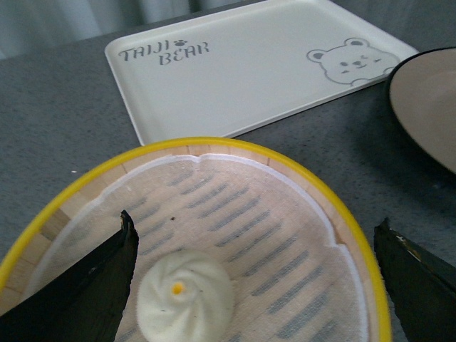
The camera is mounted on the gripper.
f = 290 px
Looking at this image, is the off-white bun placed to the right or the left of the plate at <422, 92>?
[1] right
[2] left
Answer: [2] left
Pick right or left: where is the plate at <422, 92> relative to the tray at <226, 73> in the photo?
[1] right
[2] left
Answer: [1] right
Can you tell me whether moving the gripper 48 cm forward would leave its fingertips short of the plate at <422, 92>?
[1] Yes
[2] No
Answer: [2] No
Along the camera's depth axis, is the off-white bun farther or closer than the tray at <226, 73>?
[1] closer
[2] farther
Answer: [1] closer
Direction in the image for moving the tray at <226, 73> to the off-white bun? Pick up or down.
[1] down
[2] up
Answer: [1] down
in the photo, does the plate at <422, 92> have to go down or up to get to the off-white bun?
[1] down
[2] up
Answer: [1] down
